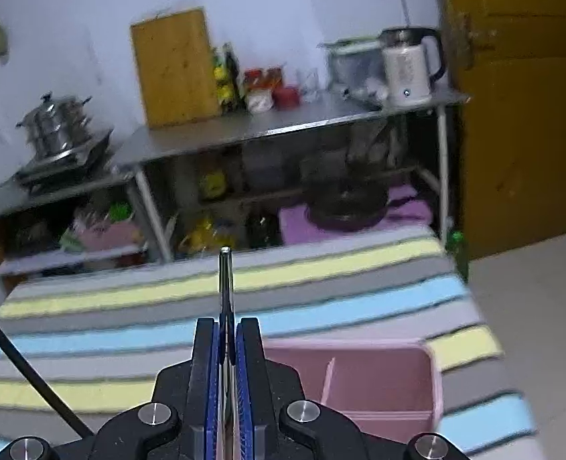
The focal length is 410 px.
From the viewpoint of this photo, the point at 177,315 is 54.6 centimeters away.
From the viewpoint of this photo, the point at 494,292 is 144.4 centimeters away.
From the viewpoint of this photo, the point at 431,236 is 61.5 centimeters away.
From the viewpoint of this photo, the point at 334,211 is 142.3 centimeters away.
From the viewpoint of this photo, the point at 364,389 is 28.4 centimeters away.
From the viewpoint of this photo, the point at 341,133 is 163.0 centimeters away.
